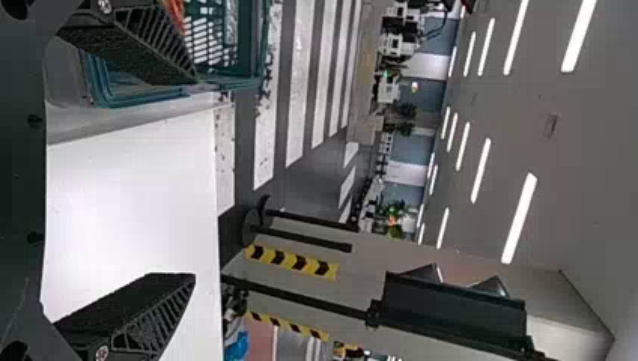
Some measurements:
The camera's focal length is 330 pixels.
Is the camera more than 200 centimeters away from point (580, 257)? yes
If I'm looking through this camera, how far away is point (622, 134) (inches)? It's roughly 94.9 inches from the lens.
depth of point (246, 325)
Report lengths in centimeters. 303.5 centimeters, roughly.
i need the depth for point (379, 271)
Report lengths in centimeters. Looks like 269.2 centimeters.
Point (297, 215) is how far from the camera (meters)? About 3.030 meters.
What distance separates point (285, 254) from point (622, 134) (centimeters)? Around 272.9 centimeters, point to point.
